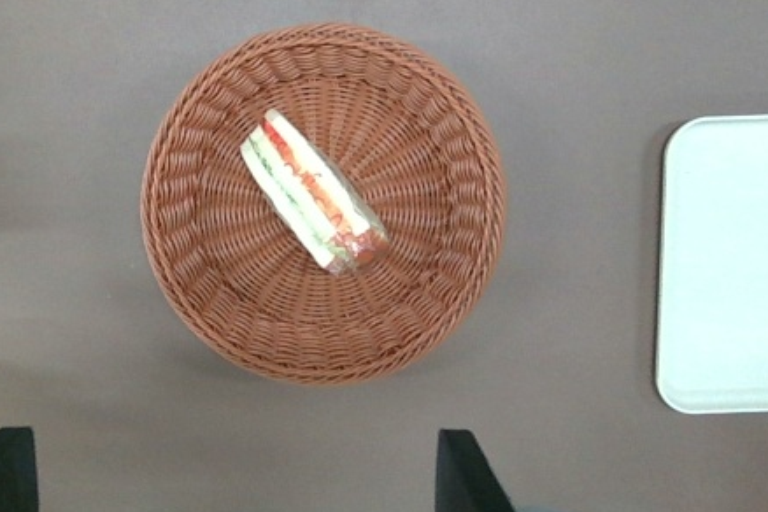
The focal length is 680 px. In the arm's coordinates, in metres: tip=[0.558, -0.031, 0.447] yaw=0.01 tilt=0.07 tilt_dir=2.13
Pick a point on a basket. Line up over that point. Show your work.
Basket: at (402, 128)
Going straight down, the gripper lands at: (295, 228)
Offset right in the picture ≈ 0.092 m
Offset up in the picture ≈ 0.087 m
Picture right, in the arm's axes = (cos(yaw), sin(yaw)) = (cos(0.01), sin(0.01)) = (1.000, 0.010)
Picture up, in the arm's axes = (-sin(yaw), cos(yaw)) = (-0.010, 1.000)
Move = offset right × picture right + offset up × picture up = 0.092 × (1.000, 0.010) + 0.087 × (-0.010, 1.000) = (0.091, 0.088) m
Goal = tip + move = (0.558, -0.031) + (0.091, 0.088) = (0.649, 0.057) m
Distance to move = √(0.091² + 0.088²) = 0.127 m
Lined up before moving (within 0.02 m)? 0.127 ≥ 0.02, so no
